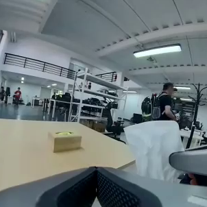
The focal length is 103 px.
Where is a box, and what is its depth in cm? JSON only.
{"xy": [66, 142], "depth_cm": 51.3}
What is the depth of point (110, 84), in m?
3.346
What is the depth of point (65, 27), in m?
2.018
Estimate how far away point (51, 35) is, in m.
2.202
